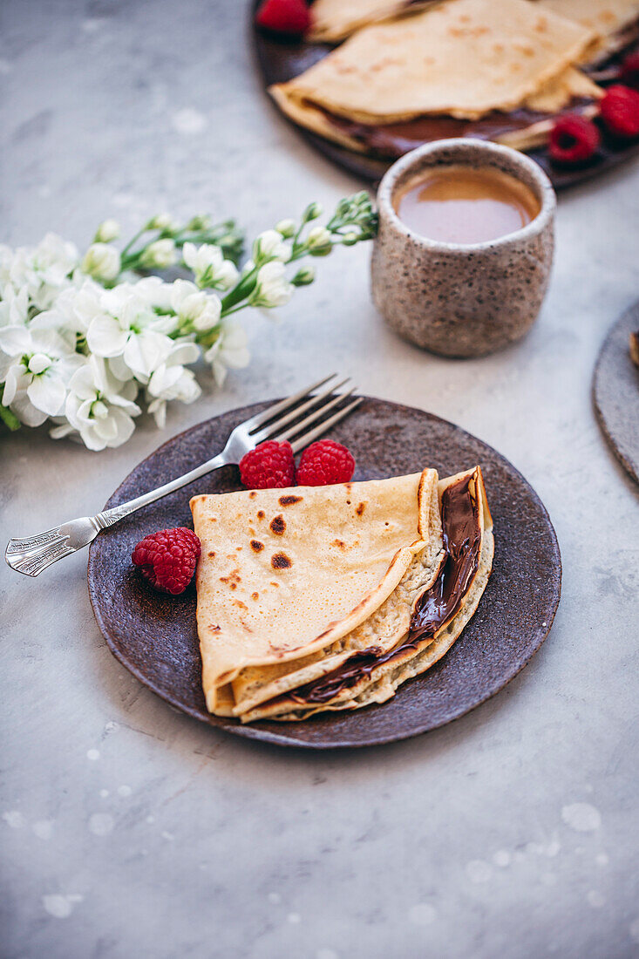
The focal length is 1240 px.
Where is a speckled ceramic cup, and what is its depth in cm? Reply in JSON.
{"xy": [461, 271], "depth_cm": 55.0}
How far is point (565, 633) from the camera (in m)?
0.50
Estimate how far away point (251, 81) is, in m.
0.74
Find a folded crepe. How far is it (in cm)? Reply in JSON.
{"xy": [335, 588], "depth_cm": 48.5}
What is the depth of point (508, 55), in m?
0.67
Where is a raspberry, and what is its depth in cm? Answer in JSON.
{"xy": [168, 558], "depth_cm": 48.2}
